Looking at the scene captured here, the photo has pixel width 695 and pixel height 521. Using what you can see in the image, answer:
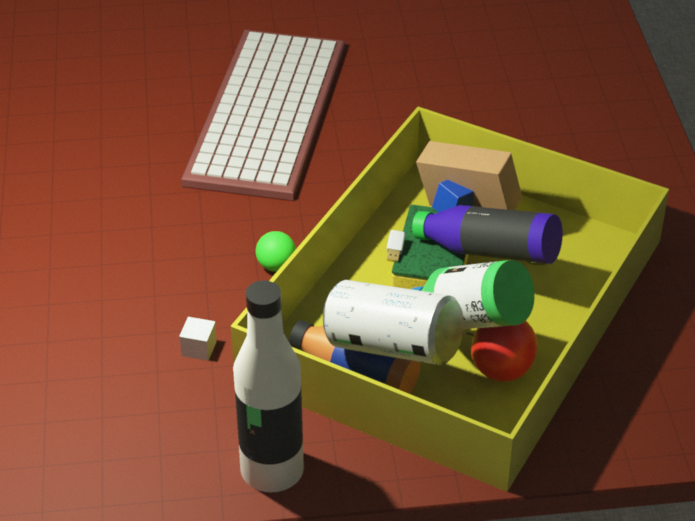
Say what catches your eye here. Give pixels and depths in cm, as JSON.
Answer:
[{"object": "can", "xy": [393, 322], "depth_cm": 149.9}, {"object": "bottle", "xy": [493, 232], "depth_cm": 163.8}]

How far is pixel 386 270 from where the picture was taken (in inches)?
68.01

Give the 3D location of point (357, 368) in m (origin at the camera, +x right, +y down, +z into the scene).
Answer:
(0.010, 0.106, 1.574)

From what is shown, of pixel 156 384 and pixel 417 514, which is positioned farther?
pixel 156 384

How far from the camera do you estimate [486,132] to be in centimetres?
178.9

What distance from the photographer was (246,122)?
6.216ft

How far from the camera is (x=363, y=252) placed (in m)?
1.750

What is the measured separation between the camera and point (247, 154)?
1.856 meters

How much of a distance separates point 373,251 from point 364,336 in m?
0.246

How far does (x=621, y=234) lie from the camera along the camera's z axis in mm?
1770

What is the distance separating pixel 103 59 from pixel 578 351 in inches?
30.15

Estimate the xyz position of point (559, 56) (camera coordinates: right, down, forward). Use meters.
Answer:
(0.265, -0.255, 2.020)

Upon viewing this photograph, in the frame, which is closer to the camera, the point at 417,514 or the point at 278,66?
the point at 417,514

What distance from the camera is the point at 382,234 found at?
5.811ft

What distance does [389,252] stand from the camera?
169.1cm

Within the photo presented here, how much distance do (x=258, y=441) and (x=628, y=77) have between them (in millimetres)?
782

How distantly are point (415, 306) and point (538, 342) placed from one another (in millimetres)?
207
